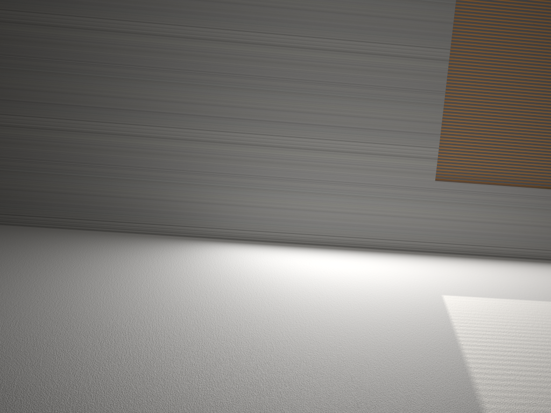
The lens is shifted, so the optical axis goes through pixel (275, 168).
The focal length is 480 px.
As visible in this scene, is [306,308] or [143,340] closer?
[143,340]

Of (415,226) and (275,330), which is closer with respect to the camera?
(275,330)

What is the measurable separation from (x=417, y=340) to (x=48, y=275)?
7.52 feet

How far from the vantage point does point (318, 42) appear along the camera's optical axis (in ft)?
13.5

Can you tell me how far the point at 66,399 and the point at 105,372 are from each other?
216 mm

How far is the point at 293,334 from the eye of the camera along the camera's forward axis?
2496 millimetres

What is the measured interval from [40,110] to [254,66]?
1.87 metres

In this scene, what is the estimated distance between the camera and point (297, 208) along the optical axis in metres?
4.26

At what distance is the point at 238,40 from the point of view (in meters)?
4.08

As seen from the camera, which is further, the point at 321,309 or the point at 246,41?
the point at 246,41

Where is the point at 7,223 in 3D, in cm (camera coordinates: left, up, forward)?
(234, -48, 416)

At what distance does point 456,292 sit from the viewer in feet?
11.0

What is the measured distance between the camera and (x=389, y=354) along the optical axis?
7.77 feet

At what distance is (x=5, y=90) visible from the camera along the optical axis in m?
4.03

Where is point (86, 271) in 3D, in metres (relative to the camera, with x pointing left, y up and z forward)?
(1.27, -0.69, 3.19)

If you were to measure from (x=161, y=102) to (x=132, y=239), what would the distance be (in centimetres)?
120

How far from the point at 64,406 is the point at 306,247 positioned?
2690mm

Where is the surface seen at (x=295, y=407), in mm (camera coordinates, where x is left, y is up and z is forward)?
(-79, -940, 1871)

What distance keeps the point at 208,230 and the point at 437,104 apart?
91.7 inches

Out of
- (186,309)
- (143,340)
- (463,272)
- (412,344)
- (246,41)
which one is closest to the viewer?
(143,340)

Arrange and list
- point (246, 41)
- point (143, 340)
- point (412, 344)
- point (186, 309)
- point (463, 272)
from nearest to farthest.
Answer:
point (143, 340)
point (412, 344)
point (186, 309)
point (463, 272)
point (246, 41)

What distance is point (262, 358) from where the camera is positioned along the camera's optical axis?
2.23 m

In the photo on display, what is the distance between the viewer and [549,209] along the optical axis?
437 cm
